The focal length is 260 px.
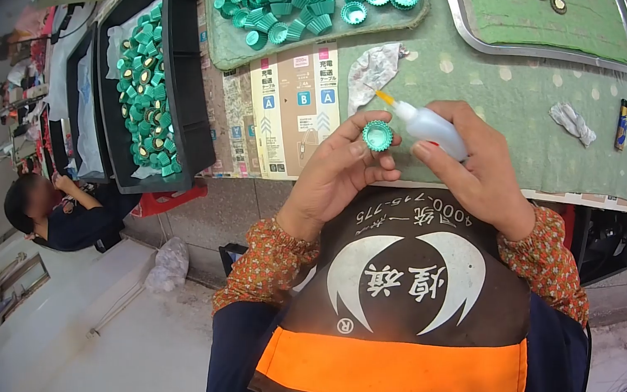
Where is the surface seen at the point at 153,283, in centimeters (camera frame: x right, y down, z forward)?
(-127.4, 66.6, 165.1)

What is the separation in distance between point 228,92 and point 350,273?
0.344m

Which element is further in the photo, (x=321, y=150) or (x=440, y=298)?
(x=321, y=150)

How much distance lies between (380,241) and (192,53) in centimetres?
42.6

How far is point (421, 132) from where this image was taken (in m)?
0.205

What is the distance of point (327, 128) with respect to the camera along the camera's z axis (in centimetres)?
35.1

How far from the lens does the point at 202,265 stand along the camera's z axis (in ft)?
6.160

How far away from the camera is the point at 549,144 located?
22.9cm

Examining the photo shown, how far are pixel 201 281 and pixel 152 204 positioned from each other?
98.9cm

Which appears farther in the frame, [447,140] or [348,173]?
[348,173]

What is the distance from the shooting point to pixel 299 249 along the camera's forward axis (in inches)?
13.30

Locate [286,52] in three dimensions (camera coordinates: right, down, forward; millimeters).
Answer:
(-43, -210, 335)

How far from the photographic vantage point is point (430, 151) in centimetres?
21.0

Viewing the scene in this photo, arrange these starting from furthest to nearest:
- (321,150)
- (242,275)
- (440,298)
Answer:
(242,275), (321,150), (440,298)

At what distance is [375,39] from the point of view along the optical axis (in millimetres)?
281

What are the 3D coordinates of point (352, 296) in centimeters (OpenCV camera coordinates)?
(3.6, 9.5, 22.8)

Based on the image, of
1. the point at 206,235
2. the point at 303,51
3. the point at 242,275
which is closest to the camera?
the point at 303,51

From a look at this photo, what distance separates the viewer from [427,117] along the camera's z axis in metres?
0.198

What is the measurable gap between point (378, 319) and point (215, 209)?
158.7 centimetres

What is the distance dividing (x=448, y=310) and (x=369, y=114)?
0.711 ft

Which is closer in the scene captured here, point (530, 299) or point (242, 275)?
point (530, 299)

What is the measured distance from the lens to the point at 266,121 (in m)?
0.384

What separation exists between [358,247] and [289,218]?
94mm
